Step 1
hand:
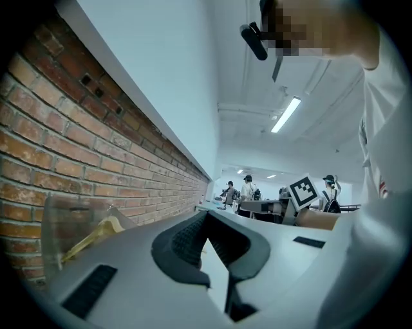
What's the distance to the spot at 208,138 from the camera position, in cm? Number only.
149
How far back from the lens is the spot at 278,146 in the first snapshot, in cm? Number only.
292
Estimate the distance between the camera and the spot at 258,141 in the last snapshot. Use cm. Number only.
311
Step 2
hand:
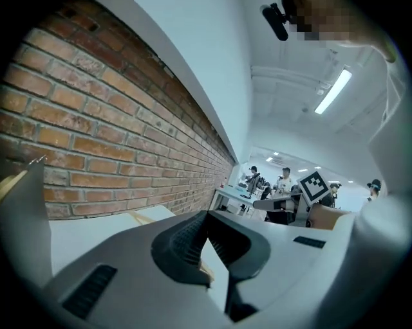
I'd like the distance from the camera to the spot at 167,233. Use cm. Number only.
6
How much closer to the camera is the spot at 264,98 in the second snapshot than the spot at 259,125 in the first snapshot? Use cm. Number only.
51
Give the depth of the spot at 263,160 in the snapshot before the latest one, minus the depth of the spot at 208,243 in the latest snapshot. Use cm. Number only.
264
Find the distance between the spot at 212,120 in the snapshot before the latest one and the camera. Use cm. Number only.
160
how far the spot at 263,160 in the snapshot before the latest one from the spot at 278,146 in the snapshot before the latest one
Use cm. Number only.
77
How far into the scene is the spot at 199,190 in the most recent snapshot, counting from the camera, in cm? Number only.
107
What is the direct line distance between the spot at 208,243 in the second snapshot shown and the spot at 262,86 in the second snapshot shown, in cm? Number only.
264
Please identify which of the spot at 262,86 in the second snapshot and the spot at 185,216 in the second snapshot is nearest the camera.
spot at 185,216 in the second snapshot
